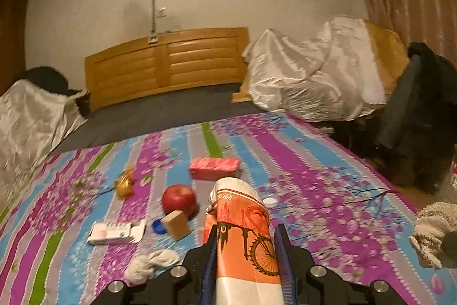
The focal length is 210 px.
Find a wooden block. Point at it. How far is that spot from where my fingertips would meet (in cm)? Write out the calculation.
Where the fingertips would meet: at (249, 236), depth ≈ 13.1 cm
Wooden block: at (176, 224), depth ≈ 35.9 cm
Forward = object depth - fingertip depth = 35.9 - 13.1 = 22.8 cm
Right of the fingertips ≈ -13.3 cm
Down from the fingertips ≈ 4.2 cm
Total distance = sqrt(forward^2 + right^2 + down^2) = sqrt(22.8^2 + (-13.3)^2 + 4.2^2) = 26.7 cm
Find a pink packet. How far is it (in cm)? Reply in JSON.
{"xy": [215, 168], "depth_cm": 52.9}
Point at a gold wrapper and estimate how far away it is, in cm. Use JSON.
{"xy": [125, 183], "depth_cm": 48.3}
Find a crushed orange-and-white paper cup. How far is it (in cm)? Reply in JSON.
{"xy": [244, 243], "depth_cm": 10.0}
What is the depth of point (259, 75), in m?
1.27
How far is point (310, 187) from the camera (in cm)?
48.7
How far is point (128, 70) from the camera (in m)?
1.38
